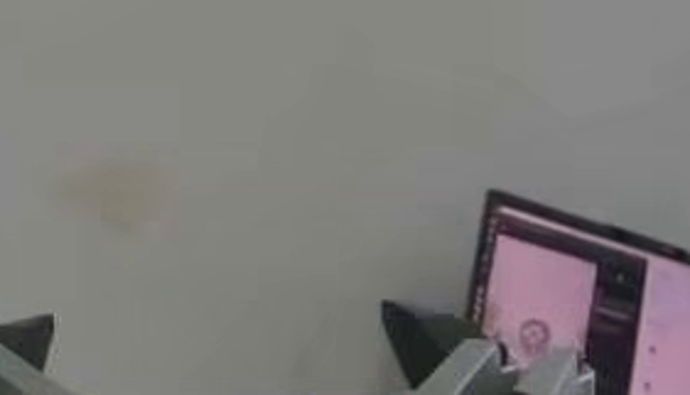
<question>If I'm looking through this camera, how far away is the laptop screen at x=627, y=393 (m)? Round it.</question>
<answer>0.81</answer>
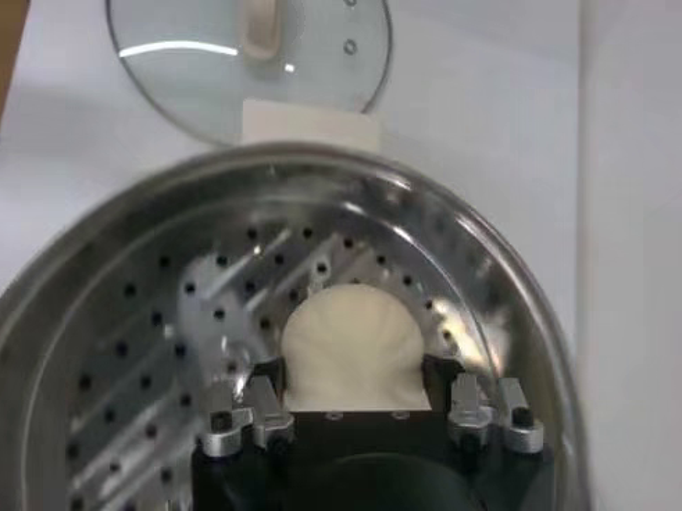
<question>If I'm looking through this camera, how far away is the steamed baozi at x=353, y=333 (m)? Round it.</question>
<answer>0.23</answer>
